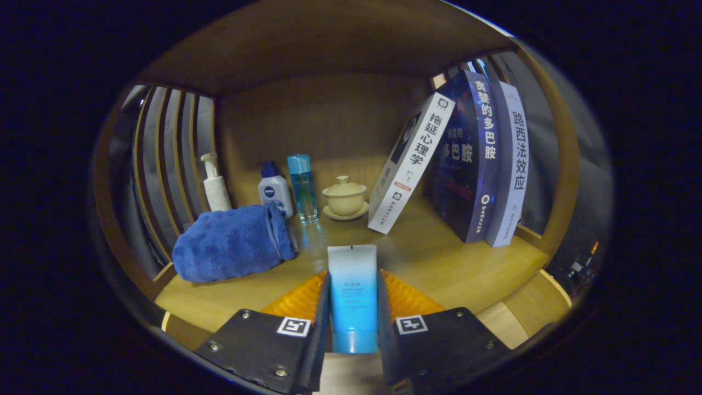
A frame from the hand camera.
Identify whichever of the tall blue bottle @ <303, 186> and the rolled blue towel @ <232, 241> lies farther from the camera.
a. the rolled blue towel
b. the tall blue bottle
b.

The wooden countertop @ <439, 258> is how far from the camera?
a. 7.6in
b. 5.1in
a.

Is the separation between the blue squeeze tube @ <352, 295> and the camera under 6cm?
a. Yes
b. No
b.

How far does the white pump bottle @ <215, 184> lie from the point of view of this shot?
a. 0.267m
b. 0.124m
a.

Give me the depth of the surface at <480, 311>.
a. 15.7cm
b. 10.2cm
b.

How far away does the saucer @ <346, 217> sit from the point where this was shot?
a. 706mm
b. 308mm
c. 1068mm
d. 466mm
b.

